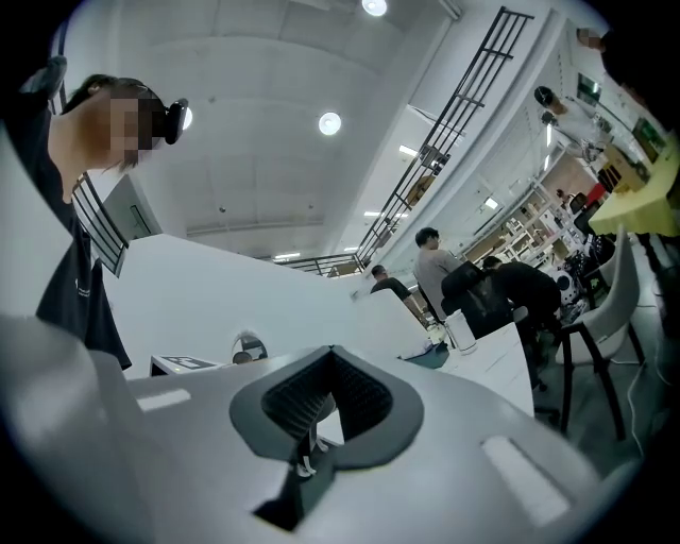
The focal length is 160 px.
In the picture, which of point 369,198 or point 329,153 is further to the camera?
point 369,198

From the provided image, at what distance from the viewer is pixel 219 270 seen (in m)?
2.158

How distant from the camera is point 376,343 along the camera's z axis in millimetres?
350

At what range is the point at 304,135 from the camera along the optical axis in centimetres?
324.5

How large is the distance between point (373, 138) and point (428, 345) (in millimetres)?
4779

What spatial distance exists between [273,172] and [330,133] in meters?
1.856

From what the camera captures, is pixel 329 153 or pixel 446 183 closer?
pixel 446 183

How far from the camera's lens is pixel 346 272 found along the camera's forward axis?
514.4 cm

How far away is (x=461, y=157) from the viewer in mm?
1999

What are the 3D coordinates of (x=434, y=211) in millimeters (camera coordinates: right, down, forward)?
(1914, -1121, 2812)

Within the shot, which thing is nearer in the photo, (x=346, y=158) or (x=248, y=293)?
(x=248, y=293)

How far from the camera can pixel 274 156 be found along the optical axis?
3.494m

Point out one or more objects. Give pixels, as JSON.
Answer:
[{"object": "table", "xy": [498, 355]}]

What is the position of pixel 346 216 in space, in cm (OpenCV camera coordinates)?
(33.8, -183.1, 546.3)

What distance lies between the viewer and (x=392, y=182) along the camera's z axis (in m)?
4.376

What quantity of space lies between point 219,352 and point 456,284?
8.362ft

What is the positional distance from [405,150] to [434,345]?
15.944 ft

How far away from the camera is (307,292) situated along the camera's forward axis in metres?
2.736
